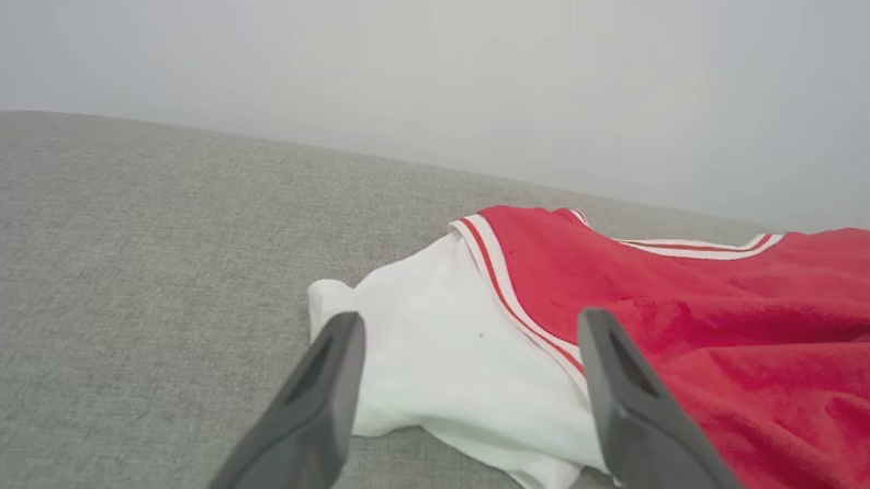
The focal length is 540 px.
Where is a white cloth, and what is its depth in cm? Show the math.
Pixel: (460, 379)
Edges: (382, 434), (519, 328)
Size in the image = √((519 - 382)² + (434 - 328)²) = 173 px
Physical size ≈ 6.3 cm
Distance = focal length × physical size / size in the image = 540 × 6.3 / 173 = 19.7 cm
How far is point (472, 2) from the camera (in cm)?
45.7
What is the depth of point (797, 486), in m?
0.192
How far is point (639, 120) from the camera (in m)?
0.541
